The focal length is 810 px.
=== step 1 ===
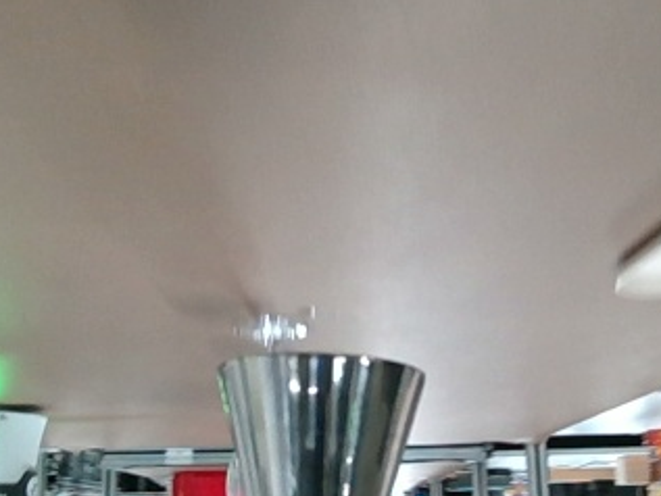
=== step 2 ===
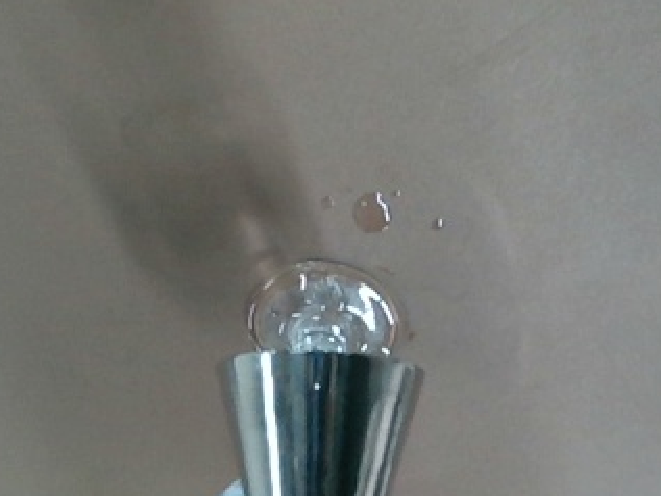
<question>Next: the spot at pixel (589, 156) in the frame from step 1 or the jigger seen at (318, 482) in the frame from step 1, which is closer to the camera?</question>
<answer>The jigger seen at (318, 482) in the frame from step 1.</answer>
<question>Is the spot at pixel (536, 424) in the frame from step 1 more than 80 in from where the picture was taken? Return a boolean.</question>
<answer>False</answer>
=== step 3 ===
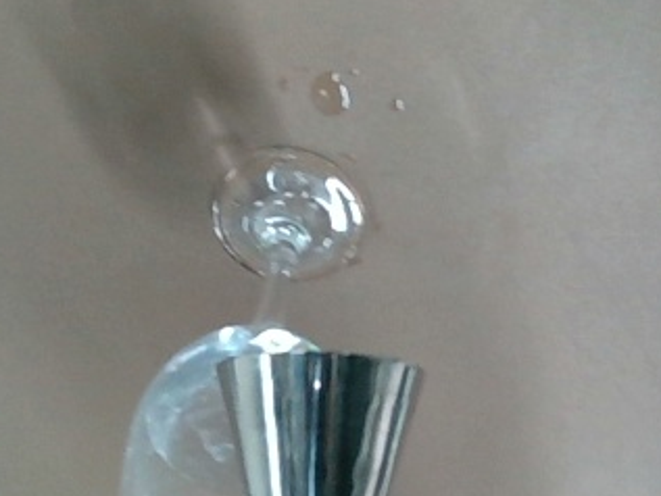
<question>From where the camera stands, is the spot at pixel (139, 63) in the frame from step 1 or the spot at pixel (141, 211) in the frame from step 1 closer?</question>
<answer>The spot at pixel (139, 63) in the frame from step 1.</answer>
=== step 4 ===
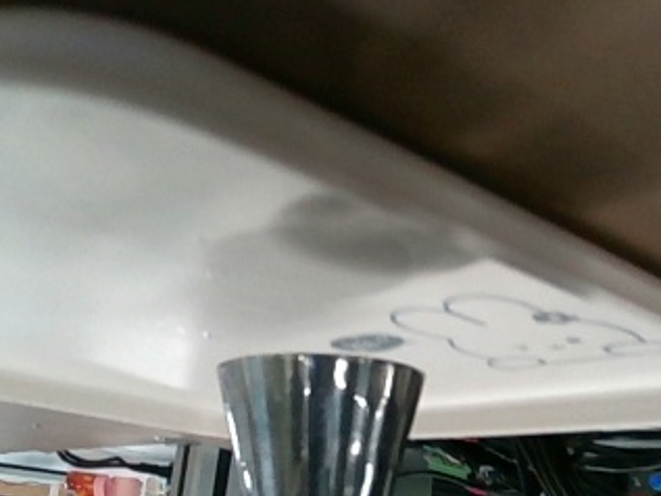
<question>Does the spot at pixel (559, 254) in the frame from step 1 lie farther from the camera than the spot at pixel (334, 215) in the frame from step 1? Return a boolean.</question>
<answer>True</answer>
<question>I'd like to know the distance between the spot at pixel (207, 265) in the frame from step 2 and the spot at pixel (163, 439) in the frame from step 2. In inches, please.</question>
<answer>4.5 in.</answer>
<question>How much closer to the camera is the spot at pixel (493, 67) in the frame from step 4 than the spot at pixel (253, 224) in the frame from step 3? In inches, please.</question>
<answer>10.7 in.</answer>
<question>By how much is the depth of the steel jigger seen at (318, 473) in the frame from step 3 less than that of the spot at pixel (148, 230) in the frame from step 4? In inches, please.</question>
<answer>1.1 in.</answer>
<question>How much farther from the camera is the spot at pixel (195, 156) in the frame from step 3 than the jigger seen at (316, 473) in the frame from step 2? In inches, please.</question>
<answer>8.7 in.</answer>
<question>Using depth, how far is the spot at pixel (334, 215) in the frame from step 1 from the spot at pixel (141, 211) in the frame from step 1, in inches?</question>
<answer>4.3 in.</answer>
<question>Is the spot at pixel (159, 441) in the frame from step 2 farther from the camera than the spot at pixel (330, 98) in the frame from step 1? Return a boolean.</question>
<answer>True</answer>
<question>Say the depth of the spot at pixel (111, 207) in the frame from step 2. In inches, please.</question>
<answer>13.5 in.</answer>
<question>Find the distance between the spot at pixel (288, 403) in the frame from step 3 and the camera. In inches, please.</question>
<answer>5.5 in.</answer>
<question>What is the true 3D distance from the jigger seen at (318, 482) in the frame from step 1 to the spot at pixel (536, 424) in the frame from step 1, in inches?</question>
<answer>59.3 in.</answer>
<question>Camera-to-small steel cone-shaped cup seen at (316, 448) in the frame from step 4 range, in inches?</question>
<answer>5.3 in.</answer>
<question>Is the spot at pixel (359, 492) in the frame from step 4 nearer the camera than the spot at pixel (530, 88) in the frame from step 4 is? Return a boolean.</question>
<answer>False</answer>
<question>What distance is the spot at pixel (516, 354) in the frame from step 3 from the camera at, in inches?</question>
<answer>16.4 in.</answer>
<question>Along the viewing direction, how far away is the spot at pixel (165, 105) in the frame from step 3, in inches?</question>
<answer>13.7 in.</answer>
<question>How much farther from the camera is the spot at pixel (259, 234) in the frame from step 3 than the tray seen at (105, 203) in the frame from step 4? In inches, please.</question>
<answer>8.9 in.</answer>
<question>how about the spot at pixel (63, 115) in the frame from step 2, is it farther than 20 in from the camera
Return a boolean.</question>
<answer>False</answer>
